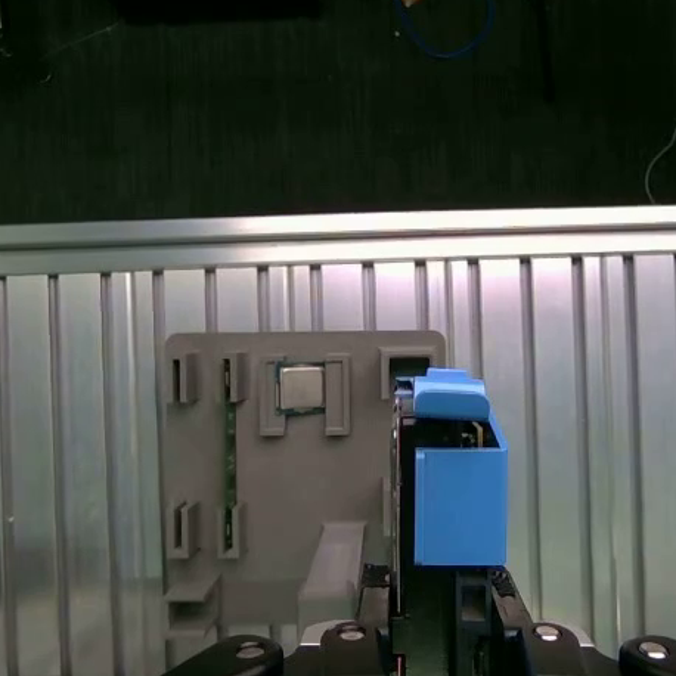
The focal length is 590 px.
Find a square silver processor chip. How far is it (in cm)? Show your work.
Pixel: (301, 393)
Edges: (301, 365), (301, 411)
Size in pixels = 411 - 365 = 46 px
Physical size ~ 3.3 cm
Depth = focal length * physical size / size in pixels = 590 * 3.3 / 46 = 42.3 cm
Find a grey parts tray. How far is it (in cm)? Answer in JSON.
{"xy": [275, 453], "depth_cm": 42.9}
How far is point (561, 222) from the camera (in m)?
0.442
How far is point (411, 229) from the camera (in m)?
0.438
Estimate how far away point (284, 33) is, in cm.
125.7
